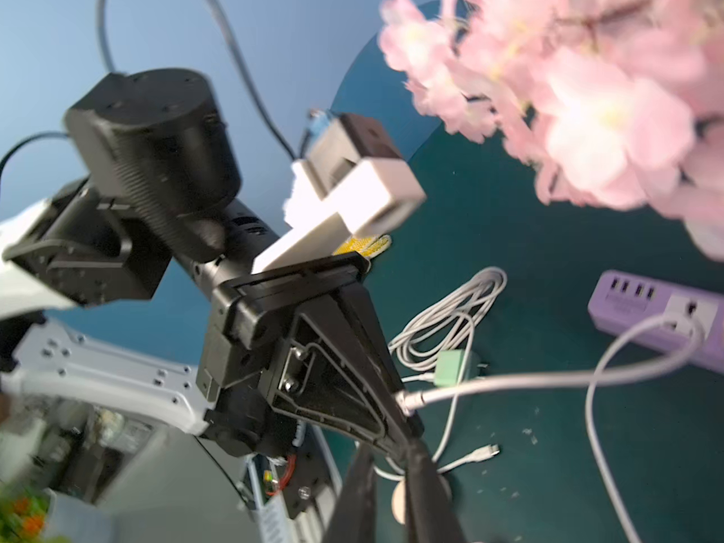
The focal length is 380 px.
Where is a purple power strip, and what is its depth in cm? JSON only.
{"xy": [626, 312], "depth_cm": 36.0}
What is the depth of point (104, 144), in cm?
18.0
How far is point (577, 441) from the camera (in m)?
0.351
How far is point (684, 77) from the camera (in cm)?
11.1
